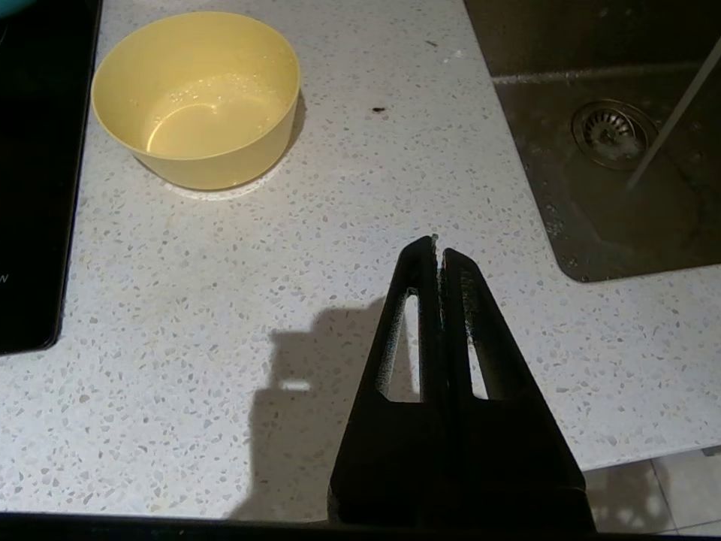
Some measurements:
1. Along the viewing direction, how far away is the yellow bowl at 195,98?
It's 35.9 cm away.
2. distance camera pixel 517,319
Pixel 517,319 sits about 28.8 cm away.
3. Check which of pixel 293,494 and pixel 303,318 is farther from the camera.
Pixel 303,318, I'd say.
4. Compare the depth of pixel 88,51 and pixel 173,291; which is closer to the camera?
That's pixel 173,291.
5. Kindly provide the distance between pixel 437,114 and the yellow bowl at 195,98.
About 17.3 cm apart.
6. What distance separates pixel 437,114 from the camera?
35.4 cm, roughly.
